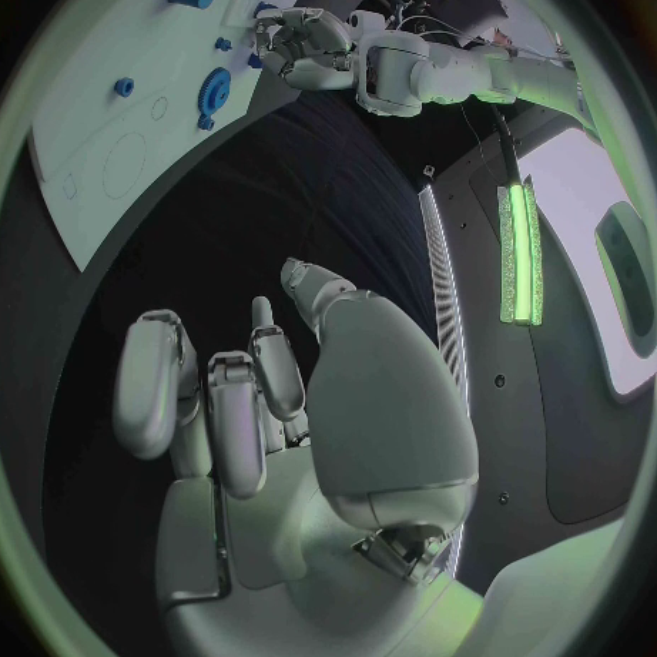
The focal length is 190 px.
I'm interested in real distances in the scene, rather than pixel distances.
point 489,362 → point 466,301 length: 1.8ft
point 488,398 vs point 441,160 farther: Point 441,160
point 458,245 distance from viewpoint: 5.9ft
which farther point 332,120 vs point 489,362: Point 332,120
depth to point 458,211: 6.4ft
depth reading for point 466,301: 5.0ft
